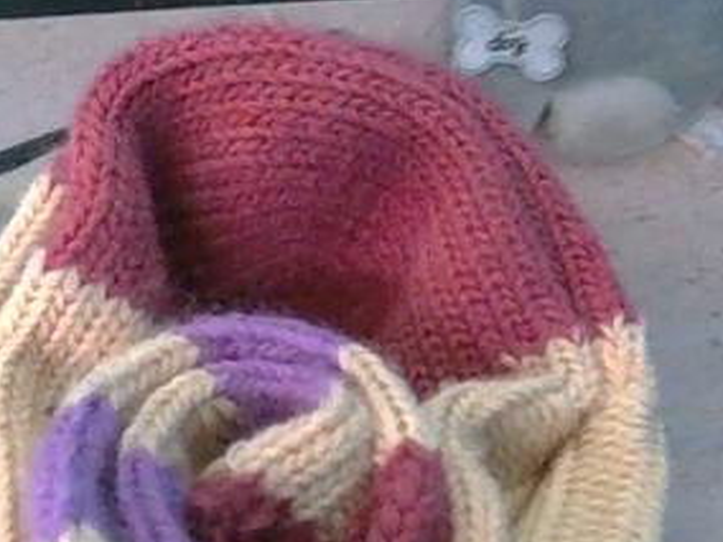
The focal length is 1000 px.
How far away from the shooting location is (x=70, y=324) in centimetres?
7.3

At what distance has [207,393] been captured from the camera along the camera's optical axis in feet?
0.239

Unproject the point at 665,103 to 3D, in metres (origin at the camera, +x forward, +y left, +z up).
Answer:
(0.513, -0.152, 0.084)

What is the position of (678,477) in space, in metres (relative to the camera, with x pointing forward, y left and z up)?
(0.439, -0.139, -0.091)

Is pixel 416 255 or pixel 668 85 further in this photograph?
pixel 668 85

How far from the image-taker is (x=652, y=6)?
0.481m

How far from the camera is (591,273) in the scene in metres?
0.081

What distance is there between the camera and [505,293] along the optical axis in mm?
81

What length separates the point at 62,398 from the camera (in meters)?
0.072

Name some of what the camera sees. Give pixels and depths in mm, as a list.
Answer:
- striped sock (294, 482): 72 mm

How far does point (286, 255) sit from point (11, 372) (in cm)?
3.1

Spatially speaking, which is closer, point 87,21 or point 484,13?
point 484,13

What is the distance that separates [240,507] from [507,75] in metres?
0.455

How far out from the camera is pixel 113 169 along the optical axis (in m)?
0.077

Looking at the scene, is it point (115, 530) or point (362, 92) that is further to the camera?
point (362, 92)

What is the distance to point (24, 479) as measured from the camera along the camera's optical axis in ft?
0.218

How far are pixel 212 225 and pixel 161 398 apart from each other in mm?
23
